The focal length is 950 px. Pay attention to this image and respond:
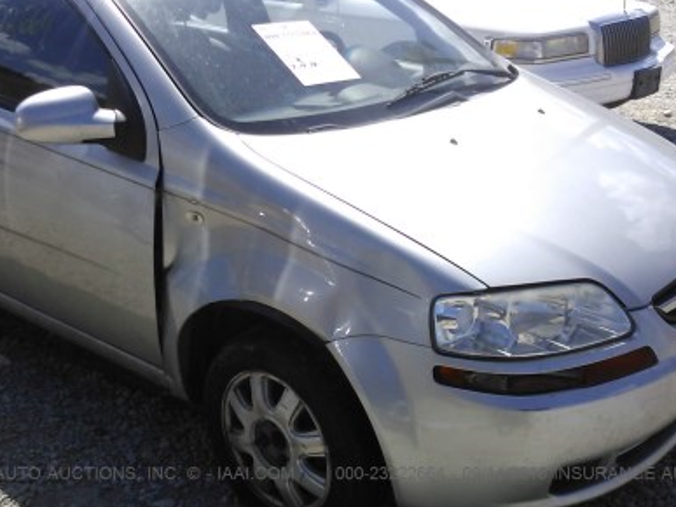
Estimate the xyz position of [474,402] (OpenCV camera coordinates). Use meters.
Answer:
(0.34, 0.38, 2.38)

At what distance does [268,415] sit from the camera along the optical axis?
9.23ft

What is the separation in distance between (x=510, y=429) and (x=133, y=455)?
1.54 m

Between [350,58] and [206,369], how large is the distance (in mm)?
1209

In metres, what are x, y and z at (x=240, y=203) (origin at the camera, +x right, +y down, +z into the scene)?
(-0.28, -0.14, 2.71)

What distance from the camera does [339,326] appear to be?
2495mm

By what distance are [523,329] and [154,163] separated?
4.06 feet

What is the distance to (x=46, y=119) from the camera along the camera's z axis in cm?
284

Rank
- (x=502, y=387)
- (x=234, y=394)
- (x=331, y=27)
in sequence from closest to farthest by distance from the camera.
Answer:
(x=502, y=387), (x=234, y=394), (x=331, y=27)

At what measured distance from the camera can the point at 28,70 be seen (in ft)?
11.0

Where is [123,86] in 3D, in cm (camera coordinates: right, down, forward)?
(-68, -53, 300)

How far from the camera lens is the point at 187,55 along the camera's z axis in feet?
10.0

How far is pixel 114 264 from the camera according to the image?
3.09m

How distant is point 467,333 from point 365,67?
1.32m

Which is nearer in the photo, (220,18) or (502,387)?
(502,387)

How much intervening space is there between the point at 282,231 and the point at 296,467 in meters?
0.72

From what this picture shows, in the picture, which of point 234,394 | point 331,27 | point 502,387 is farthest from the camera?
point 331,27

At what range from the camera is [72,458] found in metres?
3.35

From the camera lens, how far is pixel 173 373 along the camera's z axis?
308cm

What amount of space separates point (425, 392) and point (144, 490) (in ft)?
4.10

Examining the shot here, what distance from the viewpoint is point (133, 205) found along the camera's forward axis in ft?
9.73

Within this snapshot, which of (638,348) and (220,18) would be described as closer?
(638,348)
